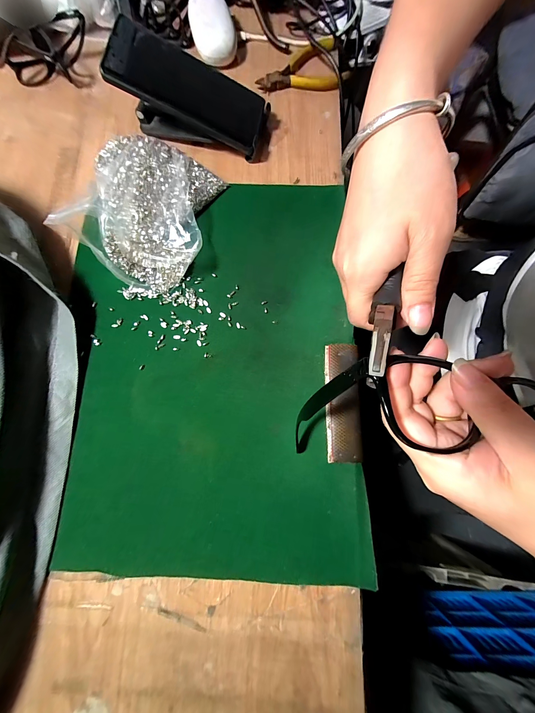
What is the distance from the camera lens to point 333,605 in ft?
0.775

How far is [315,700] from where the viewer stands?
0.729 feet

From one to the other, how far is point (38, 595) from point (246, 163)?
499 millimetres

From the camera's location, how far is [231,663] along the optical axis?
22.9 centimetres

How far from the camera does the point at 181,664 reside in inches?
9.04

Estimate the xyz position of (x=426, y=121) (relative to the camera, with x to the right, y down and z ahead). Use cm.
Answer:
(7.5, -11.1, 12.3)

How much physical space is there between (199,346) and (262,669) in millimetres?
296

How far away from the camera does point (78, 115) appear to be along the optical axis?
343 millimetres

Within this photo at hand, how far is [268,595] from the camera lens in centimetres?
23.9

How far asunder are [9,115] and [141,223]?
26.7 cm

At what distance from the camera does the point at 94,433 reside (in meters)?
0.266

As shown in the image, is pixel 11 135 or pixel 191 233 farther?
pixel 11 135

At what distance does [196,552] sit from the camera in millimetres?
241

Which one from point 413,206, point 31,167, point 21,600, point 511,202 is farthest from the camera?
point 511,202

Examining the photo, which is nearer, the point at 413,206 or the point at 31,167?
the point at 413,206

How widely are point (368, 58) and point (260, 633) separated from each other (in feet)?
2.411

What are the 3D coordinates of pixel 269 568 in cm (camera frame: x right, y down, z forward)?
(0.2, 19.7, 24.1)

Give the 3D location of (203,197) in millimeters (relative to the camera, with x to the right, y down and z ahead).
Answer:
(-75, -185, 303)

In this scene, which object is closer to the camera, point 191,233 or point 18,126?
point 191,233

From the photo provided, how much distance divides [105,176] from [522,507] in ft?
1.396

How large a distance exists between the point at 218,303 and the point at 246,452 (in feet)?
0.528

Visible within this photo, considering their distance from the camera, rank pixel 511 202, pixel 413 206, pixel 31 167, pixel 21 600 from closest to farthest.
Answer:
1. pixel 413 206
2. pixel 21 600
3. pixel 31 167
4. pixel 511 202

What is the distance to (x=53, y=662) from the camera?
0.229 meters
